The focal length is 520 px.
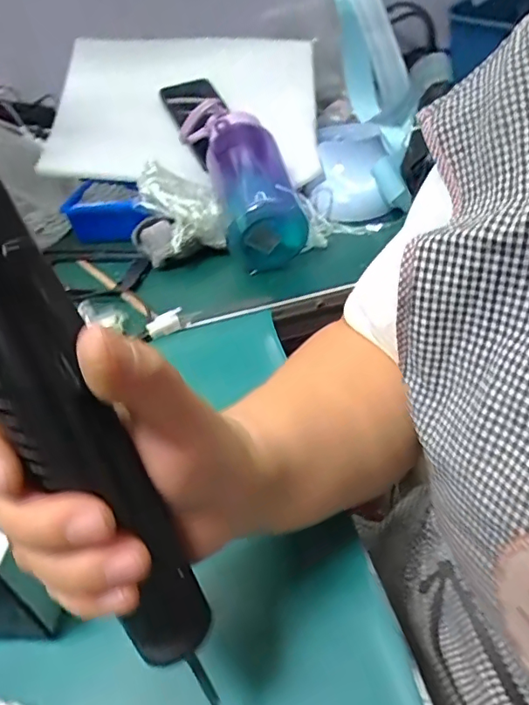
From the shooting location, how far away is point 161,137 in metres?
0.957

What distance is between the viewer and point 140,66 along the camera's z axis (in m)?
0.732

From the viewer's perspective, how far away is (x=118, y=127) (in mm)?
820

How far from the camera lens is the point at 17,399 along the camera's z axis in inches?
6.66

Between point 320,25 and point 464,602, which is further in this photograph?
point 320,25

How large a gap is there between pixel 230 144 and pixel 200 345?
0.246 metres

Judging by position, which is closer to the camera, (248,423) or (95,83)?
(248,423)

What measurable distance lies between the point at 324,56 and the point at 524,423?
733mm

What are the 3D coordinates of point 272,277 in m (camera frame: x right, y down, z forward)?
(0.009, -0.082, 0.568)

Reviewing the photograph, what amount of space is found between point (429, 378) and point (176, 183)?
41.7 cm

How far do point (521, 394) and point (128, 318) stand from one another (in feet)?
1.269

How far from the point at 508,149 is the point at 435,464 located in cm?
16.4

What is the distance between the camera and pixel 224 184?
0.603 metres

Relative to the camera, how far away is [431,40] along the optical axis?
0.873 m

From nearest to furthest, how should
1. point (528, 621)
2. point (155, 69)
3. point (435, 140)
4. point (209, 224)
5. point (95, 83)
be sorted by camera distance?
point (528, 621)
point (435, 140)
point (209, 224)
point (95, 83)
point (155, 69)

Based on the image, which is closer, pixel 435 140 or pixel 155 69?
pixel 435 140

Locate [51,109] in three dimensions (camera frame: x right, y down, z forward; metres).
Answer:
(-0.351, -0.402, 0.868)

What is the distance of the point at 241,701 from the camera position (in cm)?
27.8

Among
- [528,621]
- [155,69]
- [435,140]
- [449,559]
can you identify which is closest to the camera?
[528,621]

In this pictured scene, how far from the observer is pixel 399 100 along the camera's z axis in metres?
0.770

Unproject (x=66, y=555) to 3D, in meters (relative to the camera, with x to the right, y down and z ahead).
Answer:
(-0.067, 0.069, 0.177)

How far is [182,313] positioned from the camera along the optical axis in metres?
0.519

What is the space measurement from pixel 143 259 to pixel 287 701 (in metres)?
0.467
